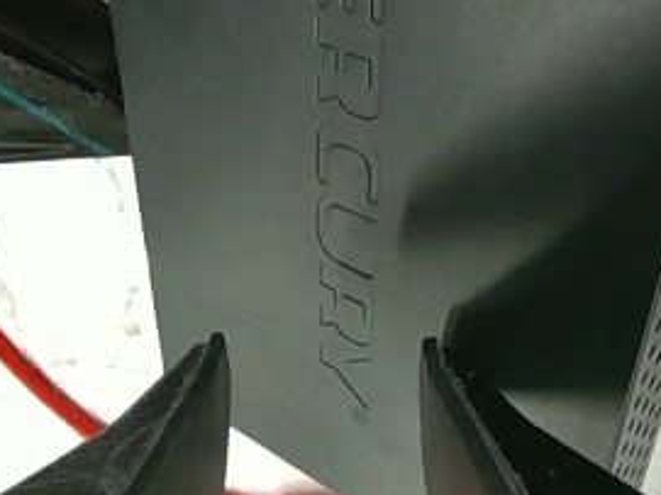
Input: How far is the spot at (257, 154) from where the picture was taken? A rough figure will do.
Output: 156 millimeters.
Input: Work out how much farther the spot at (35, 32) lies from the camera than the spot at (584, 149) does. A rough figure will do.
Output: 56 millimeters.
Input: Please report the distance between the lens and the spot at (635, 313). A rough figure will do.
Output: 122 millimeters.
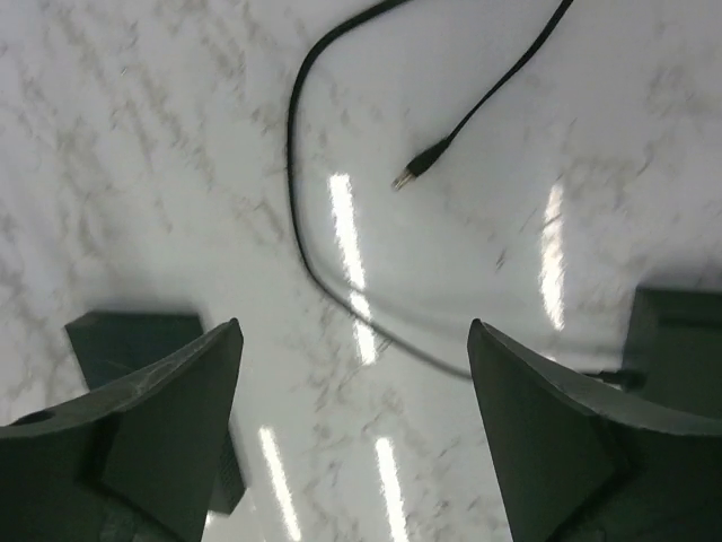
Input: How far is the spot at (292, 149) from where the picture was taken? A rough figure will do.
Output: 238 millimeters.
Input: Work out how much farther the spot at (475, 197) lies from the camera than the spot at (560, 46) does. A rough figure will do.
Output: 32 millimeters.
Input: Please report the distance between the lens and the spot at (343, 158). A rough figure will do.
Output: 232 millimeters.
